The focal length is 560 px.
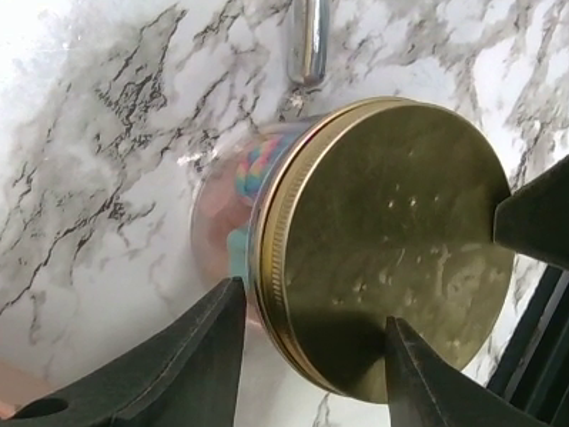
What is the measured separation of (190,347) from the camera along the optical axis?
4.13 inches

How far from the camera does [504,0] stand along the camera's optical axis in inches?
9.88

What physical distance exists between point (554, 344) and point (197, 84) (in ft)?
0.747

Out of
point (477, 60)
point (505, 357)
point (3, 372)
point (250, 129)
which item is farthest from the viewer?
point (505, 357)

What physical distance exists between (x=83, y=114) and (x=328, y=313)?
0.095 meters

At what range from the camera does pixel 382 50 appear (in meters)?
0.222

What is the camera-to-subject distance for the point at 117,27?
0.178 metres

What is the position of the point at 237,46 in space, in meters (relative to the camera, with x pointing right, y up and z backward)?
(-0.015, 0.056, -0.195)

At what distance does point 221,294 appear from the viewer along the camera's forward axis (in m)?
0.142

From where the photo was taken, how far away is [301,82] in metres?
0.198

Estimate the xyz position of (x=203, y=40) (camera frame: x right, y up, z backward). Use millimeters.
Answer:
(-26, 56, -190)

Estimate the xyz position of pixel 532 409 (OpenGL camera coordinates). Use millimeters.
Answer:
(131, -103, -276)

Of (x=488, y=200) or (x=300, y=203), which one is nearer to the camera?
(x=300, y=203)

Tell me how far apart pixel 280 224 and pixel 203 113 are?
0.233ft

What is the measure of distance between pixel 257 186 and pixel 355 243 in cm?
3.3

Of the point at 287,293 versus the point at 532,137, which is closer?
the point at 287,293

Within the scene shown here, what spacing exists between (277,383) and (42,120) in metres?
0.118

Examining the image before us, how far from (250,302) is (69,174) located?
6.8 cm

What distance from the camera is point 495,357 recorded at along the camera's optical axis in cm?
26.1

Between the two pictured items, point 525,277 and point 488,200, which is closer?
point 488,200

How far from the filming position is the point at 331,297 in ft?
0.456

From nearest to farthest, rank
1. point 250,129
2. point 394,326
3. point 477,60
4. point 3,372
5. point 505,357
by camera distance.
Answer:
point 394,326
point 3,372
point 250,129
point 477,60
point 505,357

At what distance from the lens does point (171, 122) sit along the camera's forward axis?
18.6 cm
